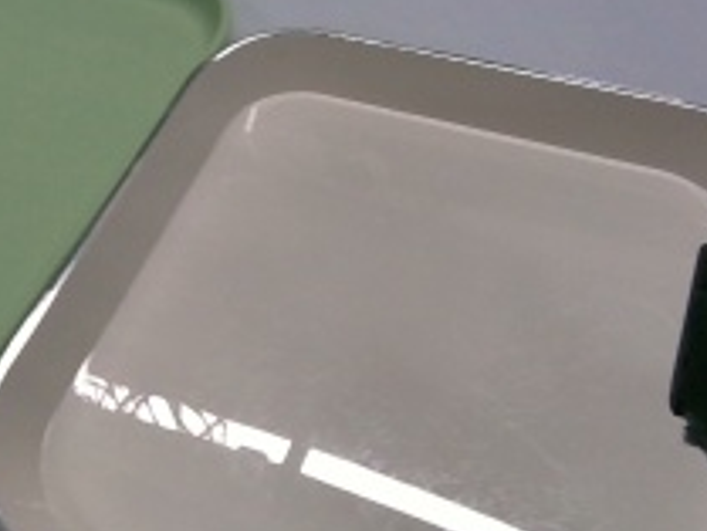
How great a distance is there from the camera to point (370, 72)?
0.681 ft

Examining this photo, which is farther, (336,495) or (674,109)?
(674,109)

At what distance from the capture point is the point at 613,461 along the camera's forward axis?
0.16 m

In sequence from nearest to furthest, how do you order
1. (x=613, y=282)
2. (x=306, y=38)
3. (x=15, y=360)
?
(x=15, y=360)
(x=613, y=282)
(x=306, y=38)

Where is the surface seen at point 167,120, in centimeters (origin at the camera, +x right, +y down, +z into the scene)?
(-4.9, -3.8, 18.7)

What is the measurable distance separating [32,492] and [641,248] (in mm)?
152

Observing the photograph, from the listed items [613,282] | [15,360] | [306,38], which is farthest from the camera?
[306,38]

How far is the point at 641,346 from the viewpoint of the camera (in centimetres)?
17.5

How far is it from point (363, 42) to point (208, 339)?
9.3 cm

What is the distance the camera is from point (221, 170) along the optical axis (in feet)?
0.65

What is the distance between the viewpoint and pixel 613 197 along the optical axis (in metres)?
0.20

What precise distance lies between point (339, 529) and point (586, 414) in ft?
0.19

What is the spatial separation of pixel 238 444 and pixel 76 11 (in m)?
0.16

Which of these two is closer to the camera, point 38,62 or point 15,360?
point 15,360

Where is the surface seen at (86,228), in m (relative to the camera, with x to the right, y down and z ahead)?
(-0.064, -0.009, 0.169)

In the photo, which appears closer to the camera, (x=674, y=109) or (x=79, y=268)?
(x=79, y=268)

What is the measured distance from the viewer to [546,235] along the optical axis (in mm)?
191

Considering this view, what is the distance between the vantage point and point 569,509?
0.507 feet

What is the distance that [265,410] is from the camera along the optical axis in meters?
0.16

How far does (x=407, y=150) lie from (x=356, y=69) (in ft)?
0.09

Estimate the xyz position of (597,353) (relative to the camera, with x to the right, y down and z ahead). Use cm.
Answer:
(5.3, 1.9, 17.4)

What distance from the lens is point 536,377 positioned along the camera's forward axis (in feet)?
0.56

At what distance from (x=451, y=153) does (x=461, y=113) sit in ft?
0.04
